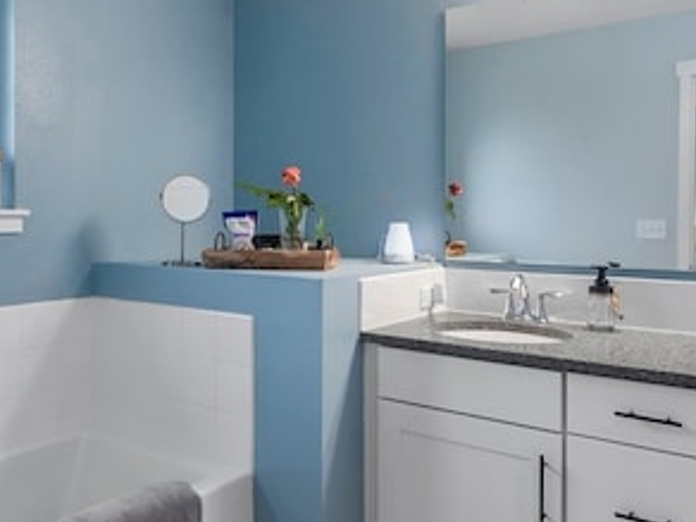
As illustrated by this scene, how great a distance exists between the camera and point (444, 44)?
7.92 ft

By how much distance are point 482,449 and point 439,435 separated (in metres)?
0.12

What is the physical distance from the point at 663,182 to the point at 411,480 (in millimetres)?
1125

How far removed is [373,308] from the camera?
203 cm

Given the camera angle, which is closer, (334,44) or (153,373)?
(153,373)

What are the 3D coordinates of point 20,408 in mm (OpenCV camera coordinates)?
(-1096, 492, 2196)

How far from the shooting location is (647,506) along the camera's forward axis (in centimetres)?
155

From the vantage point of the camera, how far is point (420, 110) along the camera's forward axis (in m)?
2.48

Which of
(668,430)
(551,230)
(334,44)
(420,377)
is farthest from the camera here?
(334,44)

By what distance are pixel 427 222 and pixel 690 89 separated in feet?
2.97

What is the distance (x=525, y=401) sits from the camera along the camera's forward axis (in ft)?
5.57

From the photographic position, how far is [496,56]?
2307mm

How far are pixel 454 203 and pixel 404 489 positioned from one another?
987mm

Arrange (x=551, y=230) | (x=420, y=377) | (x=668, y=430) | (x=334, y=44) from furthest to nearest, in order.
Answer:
(x=334, y=44) > (x=551, y=230) > (x=420, y=377) > (x=668, y=430)

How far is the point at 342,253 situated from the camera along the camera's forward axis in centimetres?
271

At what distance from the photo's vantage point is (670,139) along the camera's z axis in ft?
6.63

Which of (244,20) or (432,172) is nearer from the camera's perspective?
(432,172)

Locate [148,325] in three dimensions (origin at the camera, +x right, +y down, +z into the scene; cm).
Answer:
(-67, 21, 221)

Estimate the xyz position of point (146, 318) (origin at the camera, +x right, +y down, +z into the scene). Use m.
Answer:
(-0.68, 0.19, 2.22)

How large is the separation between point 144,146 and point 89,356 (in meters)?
0.82

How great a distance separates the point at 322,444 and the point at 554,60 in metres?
1.40

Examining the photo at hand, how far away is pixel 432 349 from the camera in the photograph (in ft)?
6.01

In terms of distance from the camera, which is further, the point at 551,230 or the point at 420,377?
the point at 551,230
